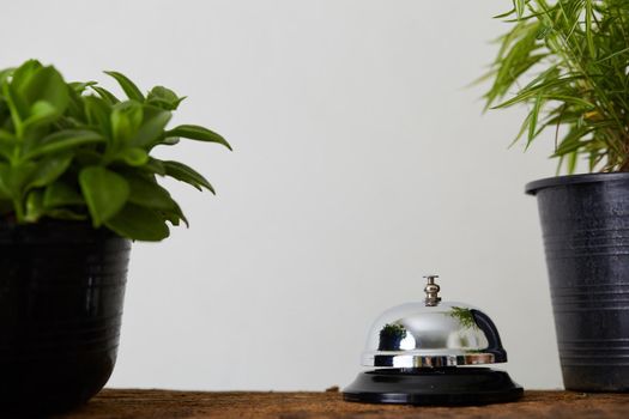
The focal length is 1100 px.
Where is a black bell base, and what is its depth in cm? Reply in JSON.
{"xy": [434, 386], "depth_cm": 52.8}
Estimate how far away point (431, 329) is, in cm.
54.2
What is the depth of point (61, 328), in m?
0.476
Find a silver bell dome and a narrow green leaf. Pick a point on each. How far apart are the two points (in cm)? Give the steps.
Silver bell dome: pixel (433, 335), depth ≈ 54.0 cm
Narrow green leaf: pixel (198, 134), depth ≈ 52.5 cm
Difference in the image plane ≈ 15.1 cm
Depth difference = 54.0 - 52.5 = 1.5 cm
Straight-line distance = √(difference in the image plane² + depth difference²) = √(15.1² + 1.5²) = 15.2 cm
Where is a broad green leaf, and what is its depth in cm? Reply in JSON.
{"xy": [64, 143], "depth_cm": 45.1}
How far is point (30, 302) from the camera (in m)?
0.467
